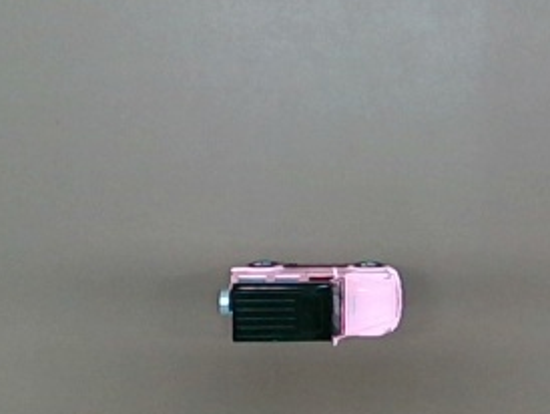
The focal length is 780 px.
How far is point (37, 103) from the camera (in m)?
0.578
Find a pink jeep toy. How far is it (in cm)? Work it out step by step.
Position in the image: (273, 300)
Edge pixels: (311, 266), (311, 340)
Apparent size = 340 - 266 = 74 px
True size ≈ 5.2 cm
Distance = focal length · true size / apparent size = 780 · 5.2 / 74 = 54.8 cm
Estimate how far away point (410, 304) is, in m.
0.595
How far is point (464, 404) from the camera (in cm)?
60.0
